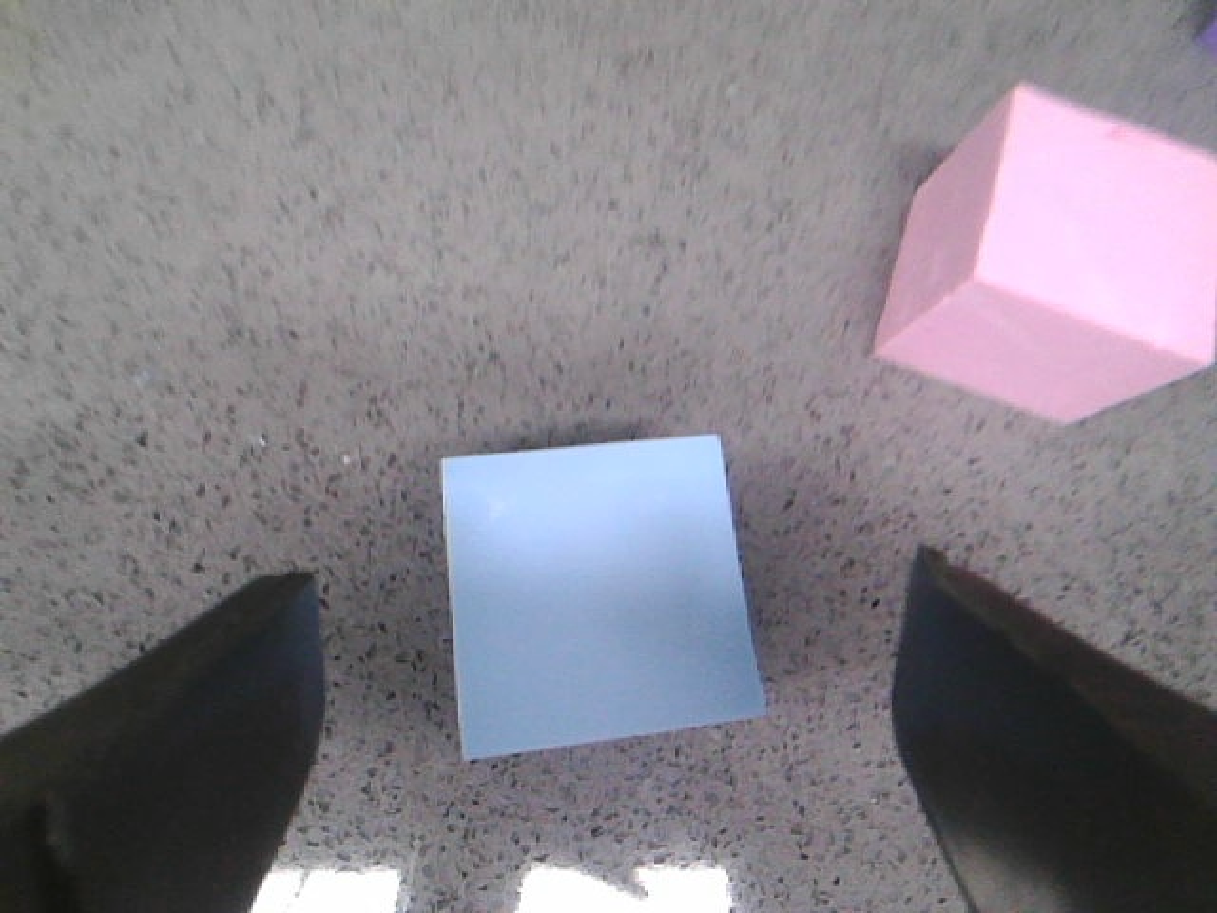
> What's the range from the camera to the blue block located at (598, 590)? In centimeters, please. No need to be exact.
19cm.
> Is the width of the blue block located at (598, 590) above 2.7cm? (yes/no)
Yes.
